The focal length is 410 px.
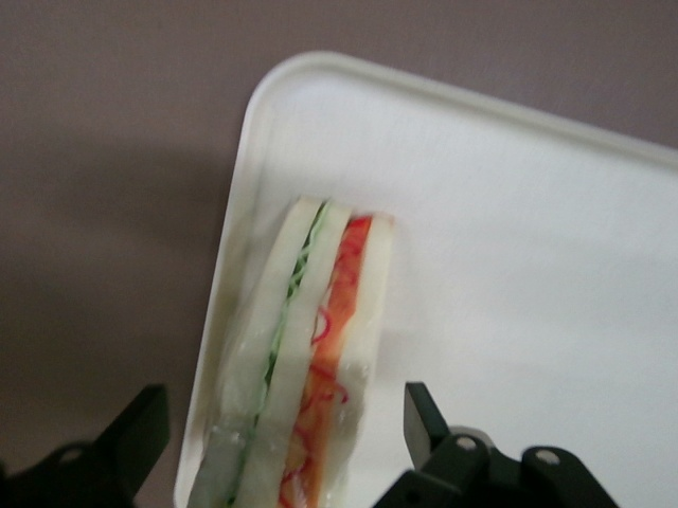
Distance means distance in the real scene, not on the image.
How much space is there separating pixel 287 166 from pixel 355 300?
76 mm

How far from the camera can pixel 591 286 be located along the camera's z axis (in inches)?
8.33

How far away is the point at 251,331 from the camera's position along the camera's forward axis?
0.474 ft

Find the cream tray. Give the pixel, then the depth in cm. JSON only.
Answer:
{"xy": [509, 212], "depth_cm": 20.2}

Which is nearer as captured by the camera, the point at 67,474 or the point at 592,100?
the point at 67,474

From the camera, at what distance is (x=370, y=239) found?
0.184 meters

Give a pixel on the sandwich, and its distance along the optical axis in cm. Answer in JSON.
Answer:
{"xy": [318, 339], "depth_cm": 14.6}

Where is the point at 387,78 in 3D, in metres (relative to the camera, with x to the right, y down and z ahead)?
(0.021, -0.083, 0.188)

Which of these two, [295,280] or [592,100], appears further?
[592,100]

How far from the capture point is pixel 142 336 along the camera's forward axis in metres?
0.217

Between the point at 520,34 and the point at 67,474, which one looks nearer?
the point at 67,474

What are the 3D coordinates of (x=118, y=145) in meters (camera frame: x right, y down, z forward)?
(-0.106, -0.054, 0.194)

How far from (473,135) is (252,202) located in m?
0.110

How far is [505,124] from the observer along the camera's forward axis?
193 mm

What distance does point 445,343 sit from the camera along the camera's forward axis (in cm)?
21.8

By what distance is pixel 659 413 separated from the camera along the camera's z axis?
0.229m

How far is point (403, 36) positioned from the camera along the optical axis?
18.5 centimetres

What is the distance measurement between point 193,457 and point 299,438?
122mm

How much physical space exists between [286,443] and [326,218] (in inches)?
3.71
